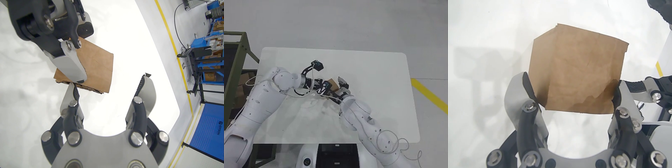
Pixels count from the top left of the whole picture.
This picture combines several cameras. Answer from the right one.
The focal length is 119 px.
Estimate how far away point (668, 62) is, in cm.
208.9
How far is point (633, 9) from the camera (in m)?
0.313
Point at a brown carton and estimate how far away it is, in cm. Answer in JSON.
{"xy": [578, 60], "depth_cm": 10.9}
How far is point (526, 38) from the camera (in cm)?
16.5
